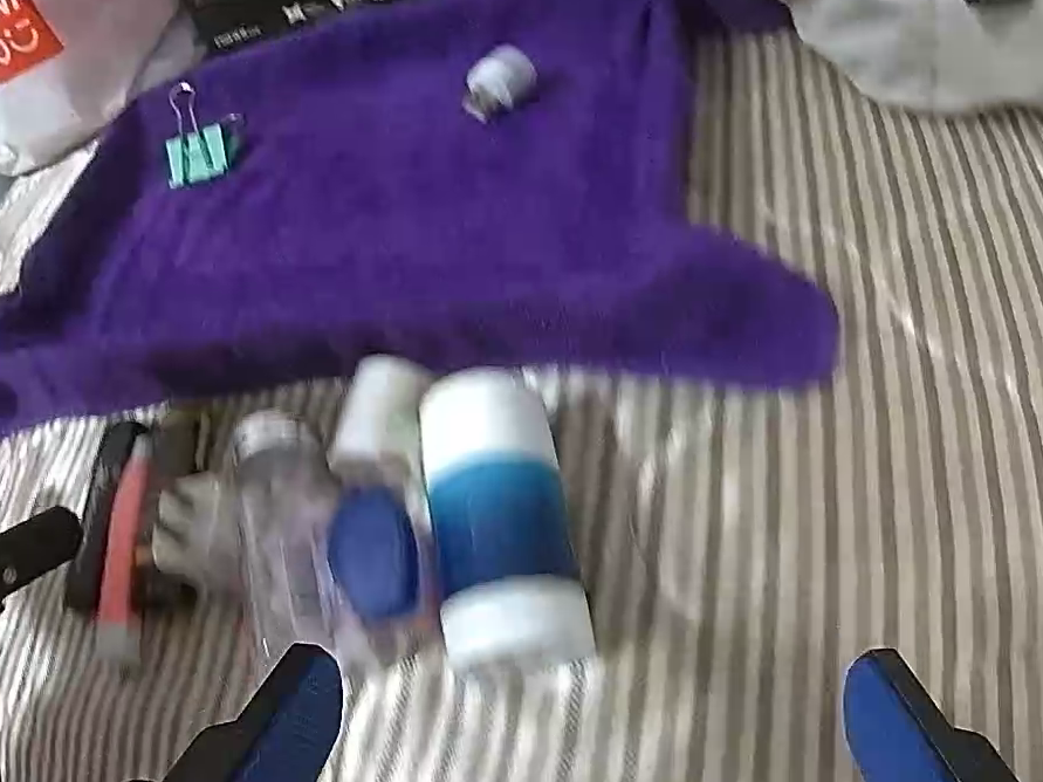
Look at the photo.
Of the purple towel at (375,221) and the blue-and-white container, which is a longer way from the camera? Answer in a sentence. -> The purple towel is farther.
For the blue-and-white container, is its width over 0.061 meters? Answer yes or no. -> No.
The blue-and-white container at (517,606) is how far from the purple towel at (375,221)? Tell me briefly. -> Somewhere around 0.186 meters.
